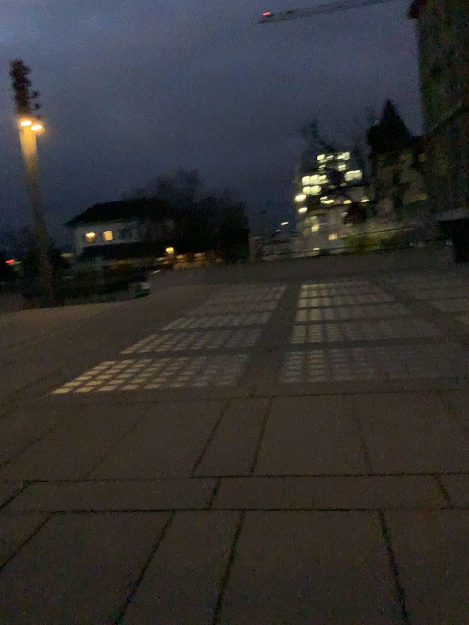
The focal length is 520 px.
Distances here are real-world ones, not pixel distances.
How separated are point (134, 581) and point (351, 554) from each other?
1.00 meters

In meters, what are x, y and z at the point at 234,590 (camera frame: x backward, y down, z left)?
(-2.22, 1.21, 0.00)

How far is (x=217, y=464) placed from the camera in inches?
138

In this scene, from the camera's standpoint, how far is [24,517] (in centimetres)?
300

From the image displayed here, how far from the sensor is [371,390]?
4820mm

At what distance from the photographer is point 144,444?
13.1 ft

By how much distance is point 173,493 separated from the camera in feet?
10.3

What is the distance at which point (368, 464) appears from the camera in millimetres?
3316

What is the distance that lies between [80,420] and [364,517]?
9.38 ft

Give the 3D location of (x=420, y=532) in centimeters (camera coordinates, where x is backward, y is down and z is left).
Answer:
(-253, 110, -91)

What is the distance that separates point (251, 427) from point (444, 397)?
5.53 feet

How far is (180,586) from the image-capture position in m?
2.28

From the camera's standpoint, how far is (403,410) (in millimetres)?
4219

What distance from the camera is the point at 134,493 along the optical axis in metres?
3.19

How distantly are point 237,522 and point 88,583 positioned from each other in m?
0.79

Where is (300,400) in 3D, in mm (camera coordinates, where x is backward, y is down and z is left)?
(-4715, 858, -606)
